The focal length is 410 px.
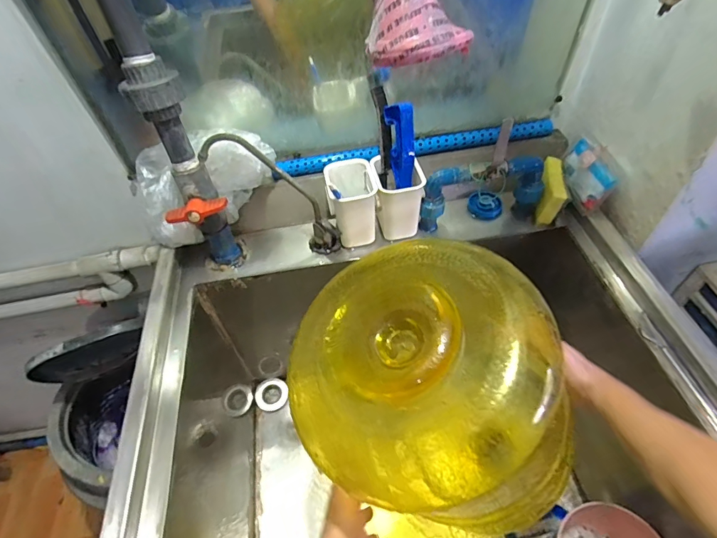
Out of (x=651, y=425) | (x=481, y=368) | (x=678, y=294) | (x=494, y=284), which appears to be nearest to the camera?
(x=481, y=368)

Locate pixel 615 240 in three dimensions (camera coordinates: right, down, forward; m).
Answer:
(0.391, -0.044, 0.626)

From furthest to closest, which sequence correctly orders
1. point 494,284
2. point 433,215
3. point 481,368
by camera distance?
point 433,215
point 494,284
point 481,368

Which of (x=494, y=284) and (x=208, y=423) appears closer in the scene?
(x=494, y=284)

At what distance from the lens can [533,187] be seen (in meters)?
0.665

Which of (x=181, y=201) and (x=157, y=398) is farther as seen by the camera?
(x=181, y=201)

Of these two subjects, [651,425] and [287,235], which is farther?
[287,235]

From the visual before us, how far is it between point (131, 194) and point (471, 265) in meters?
0.634

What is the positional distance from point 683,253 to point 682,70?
0.979ft

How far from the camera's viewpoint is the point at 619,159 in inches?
24.68

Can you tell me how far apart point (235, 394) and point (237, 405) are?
0.025 meters

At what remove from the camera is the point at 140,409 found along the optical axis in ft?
1.646

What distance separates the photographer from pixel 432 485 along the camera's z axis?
308mm

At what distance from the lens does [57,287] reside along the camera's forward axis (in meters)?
0.880

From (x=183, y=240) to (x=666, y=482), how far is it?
673mm

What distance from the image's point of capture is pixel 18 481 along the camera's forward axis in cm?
134.7

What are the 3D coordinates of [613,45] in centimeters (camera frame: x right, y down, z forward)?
(36.9, -32.3, 59.6)

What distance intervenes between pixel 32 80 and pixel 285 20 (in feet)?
2.073

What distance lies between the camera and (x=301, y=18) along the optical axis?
103.0 centimetres

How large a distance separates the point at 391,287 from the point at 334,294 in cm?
6.5

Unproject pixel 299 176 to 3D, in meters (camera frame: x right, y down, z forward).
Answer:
(-0.098, -0.155, 0.691)

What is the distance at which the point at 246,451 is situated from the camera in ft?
2.861

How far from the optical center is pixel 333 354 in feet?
1.269
